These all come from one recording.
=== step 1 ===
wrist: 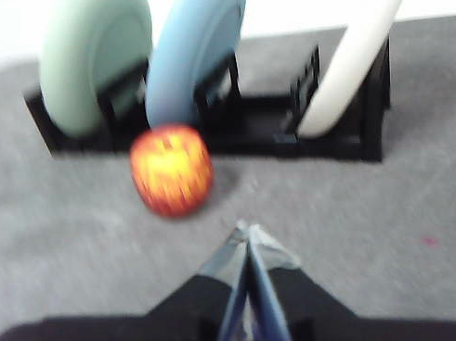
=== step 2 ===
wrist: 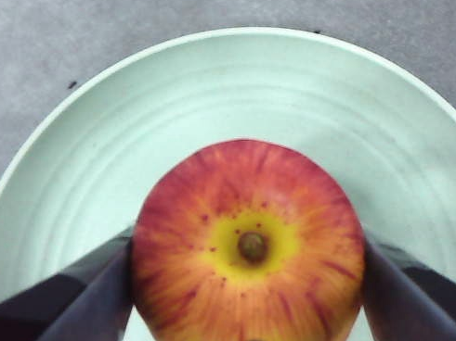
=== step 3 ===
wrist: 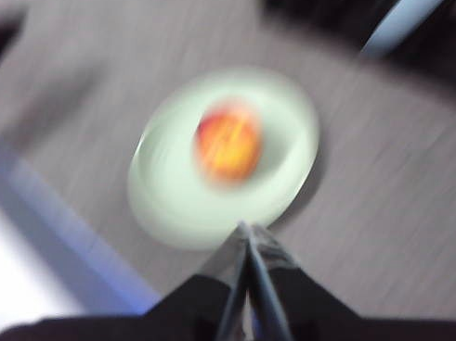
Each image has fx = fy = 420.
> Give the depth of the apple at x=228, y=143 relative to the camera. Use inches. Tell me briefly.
15.8 inches from the camera.
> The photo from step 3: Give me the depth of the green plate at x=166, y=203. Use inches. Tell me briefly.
Maybe 18.0 inches.
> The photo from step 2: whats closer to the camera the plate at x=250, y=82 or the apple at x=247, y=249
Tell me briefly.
Looks like the apple.
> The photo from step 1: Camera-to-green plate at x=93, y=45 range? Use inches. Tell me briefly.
16.7 inches, roughly.
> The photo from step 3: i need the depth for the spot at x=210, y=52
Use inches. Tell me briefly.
22.8 inches from the camera.
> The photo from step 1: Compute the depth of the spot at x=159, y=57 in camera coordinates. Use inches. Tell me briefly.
14.0 inches or so.
